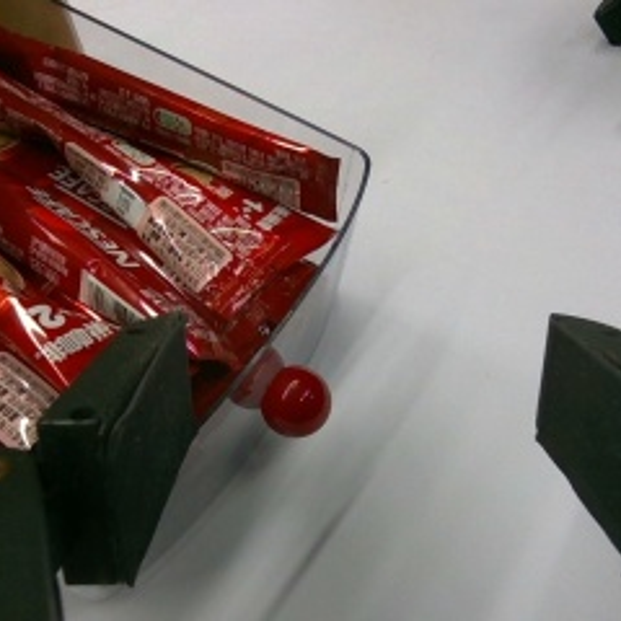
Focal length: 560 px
Give me the signed offset of the red sachet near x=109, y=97 from the camera along each of the axes x right, y up, z backward, in meters. Answer: (-0.063, 0.064, -0.167)
Camera-frame coordinates of the small round red knob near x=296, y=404 (x right, y up, z backward), in meters? Answer: (-0.006, -0.022, -0.132)
